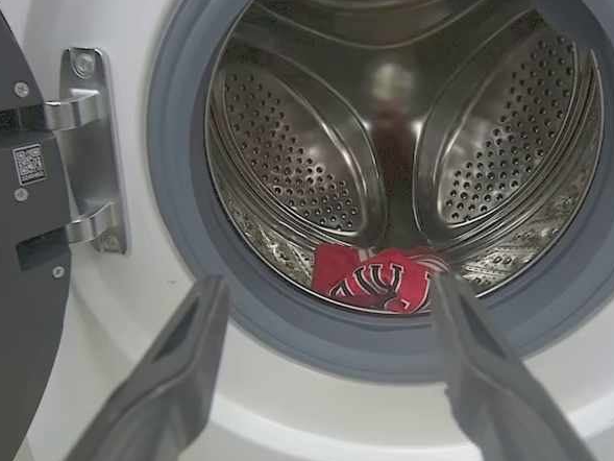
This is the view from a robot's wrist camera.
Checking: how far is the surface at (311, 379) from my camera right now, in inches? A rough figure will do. 16
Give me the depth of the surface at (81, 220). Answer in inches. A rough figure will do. 14
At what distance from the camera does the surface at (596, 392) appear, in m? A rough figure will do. 0.38
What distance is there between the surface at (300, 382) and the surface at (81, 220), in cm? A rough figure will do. 21
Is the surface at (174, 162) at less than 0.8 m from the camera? yep
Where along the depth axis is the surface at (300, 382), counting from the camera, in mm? 420
